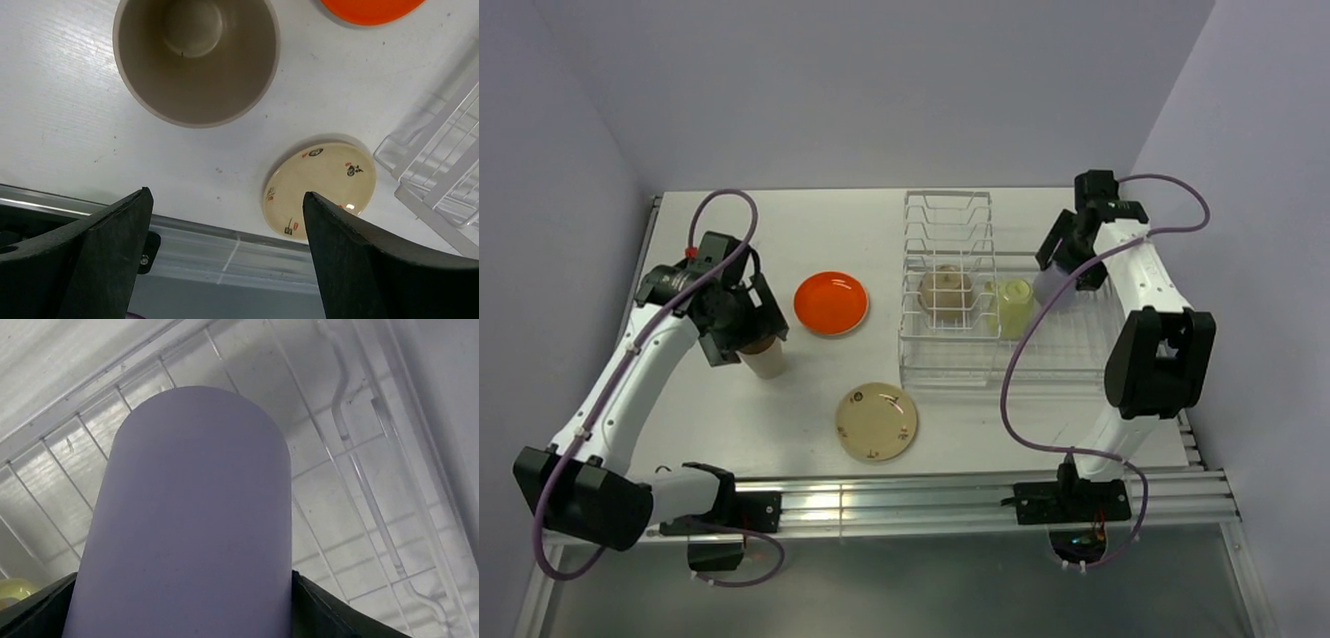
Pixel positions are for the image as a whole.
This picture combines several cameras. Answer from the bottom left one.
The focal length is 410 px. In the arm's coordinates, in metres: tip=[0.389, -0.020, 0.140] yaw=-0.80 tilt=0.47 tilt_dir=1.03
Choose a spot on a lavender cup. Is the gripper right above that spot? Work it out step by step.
Lavender cup: at (177, 535)
Spot straight below the gripper: (186, 583)
Offset right in the image ≈ 0.003 m
Offset up in the image ≈ 0.032 m
Image right, in the arm's axes = (cos(yaw), sin(yaw)) = (cos(-0.80), sin(-0.80)) = (0.697, -0.717)
Image up, in the arm's axes = (-sin(yaw), cos(yaw)) = (0.717, 0.697)
Move = offset right · image right + offset up · image up = 0.003 · (0.697, -0.717) + 0.032 · (0.717, 0.697) = (0.025, 0.020) m
Target = tip + move = (0.389, -0.020) + (0.025, 0.020) = (0.414, 0.000) m
Distance to move = √(0.025² + 0.020²) = 0.032 m
Lined up (within 0.02 m)? 0.032 ≥ 0.02, so no
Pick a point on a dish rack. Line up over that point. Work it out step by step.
Dish rack: at (343, 401)
Spot straight below the gripper: (186, 583)
Offset right in the image ≈ 0.071 m
Offset up in the image ≈ 0.050 m
Image right, in the arm's axes = (cos(yaw), sin(yaw)) = (cos(-0.80), sin(-0.80)) = (0.697, -0.717)
Image up, in the arm's axes = (-sin(yaw), cos(yaw)) = (0.717, 0.697)
Move = offset right · image right + offset up · image up = 0.071 · (0.697, -0.717) + 0.050 · (0.717, 0.697) = (0.085, -0.016) m
Target = tip + move = (0.389, -0.020) + (0.085, -0.016) = (0.474, -0.036) m
Distance to move = √(0.085² + (-0.016)²) = 0.086 m
Lined up to begin with (within 0.02 m)? 0.086 ≥ 0.02, so no
